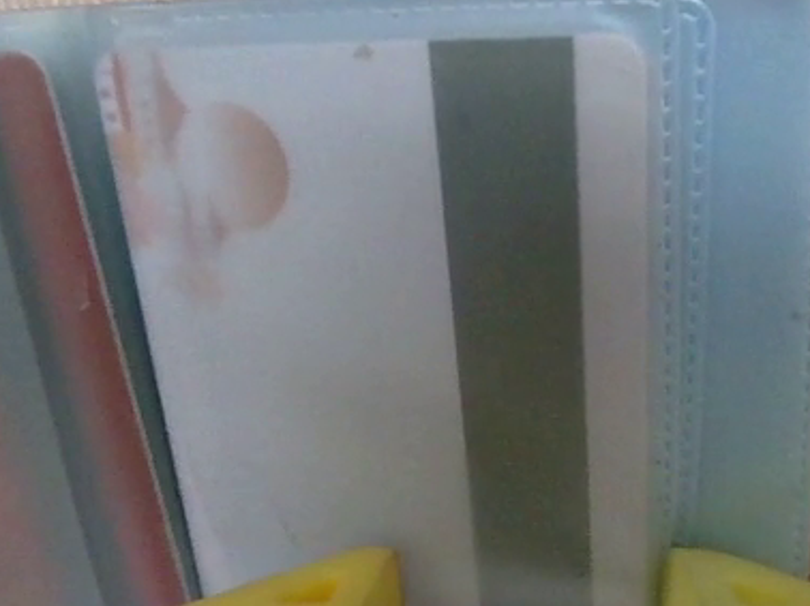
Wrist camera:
Would a straight approach by the gripper miss the white credit card @ x=333, y=418 by more than 4 cm? Return a boolean.

False

Is the white credit card @ x=333, y=418 to the left or right of the red credit card @ x=43, y=332 in the image?

Right.

i'm wondering: would 4 cm forward take the fingertips past the red credit card @ x=43, y=332? Return a boolean.

True

